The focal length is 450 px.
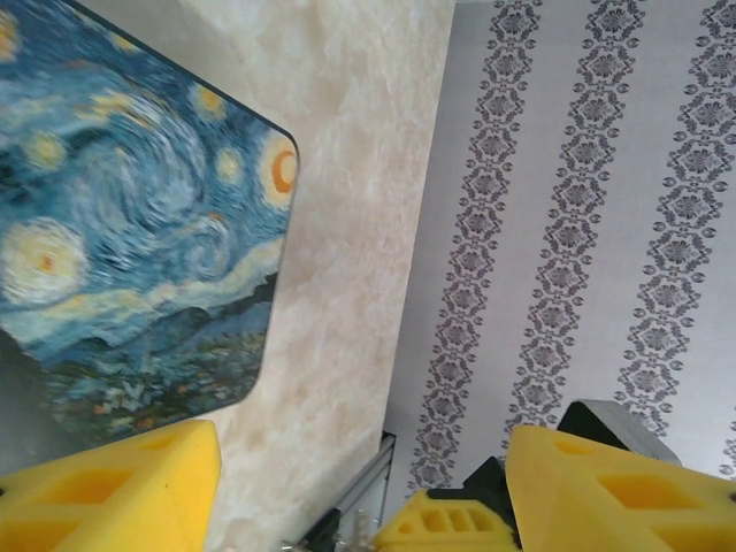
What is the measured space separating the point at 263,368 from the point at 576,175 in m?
0.527

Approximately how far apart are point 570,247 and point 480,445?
0.336m

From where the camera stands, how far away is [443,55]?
620 mm

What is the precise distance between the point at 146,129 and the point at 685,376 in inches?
27.60

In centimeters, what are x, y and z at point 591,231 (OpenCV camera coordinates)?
(32.9, -6.9, 63.9)

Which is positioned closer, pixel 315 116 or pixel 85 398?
pixel 85 398

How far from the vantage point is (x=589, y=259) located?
64.1 cm

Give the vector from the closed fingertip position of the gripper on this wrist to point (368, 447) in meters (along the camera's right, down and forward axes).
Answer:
(0.011, 0.207, 0.555)

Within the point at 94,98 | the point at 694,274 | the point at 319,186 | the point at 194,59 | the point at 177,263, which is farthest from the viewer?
the point at 694,274

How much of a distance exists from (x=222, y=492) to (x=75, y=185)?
11.46 inches

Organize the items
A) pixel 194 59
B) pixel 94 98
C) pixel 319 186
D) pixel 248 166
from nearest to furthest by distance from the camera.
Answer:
pixel 94 98, pixel 248 166, pixel 194 59, pixel 319 186

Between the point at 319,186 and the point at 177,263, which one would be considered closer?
the point at 177,263

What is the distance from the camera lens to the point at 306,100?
34.6 cm

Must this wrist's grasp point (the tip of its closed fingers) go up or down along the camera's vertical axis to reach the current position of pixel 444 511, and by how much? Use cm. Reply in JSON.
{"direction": "down", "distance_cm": 6.1}

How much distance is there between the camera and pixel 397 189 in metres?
0.559

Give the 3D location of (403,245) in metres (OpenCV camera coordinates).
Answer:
(0.058, -0.047, 0.617)

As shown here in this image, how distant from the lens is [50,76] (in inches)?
4.41

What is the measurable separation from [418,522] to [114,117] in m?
0.176

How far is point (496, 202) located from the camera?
2.266 feet

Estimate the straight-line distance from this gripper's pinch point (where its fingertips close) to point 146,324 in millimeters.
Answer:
98

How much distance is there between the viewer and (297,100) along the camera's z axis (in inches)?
13.20

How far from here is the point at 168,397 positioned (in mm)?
171

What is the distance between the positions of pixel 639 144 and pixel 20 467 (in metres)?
0.720

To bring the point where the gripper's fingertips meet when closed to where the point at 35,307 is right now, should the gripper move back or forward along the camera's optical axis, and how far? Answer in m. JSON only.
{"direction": "forward", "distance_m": 0.026}

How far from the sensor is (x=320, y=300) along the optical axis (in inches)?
16.90

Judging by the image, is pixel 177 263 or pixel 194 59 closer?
pixel 177 263

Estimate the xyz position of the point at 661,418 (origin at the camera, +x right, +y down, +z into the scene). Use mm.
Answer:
(412, 188, 610)
